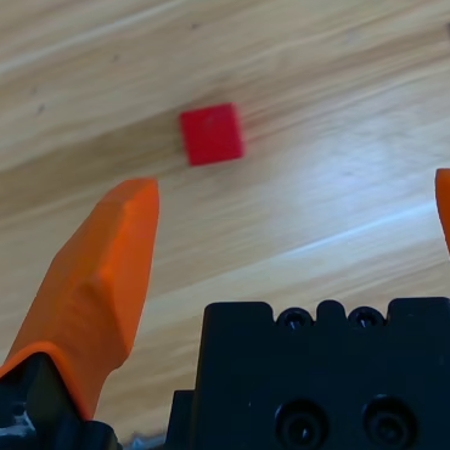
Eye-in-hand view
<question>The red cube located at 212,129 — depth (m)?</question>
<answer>0.340</answer>
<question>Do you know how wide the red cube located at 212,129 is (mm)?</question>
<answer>41</answer>
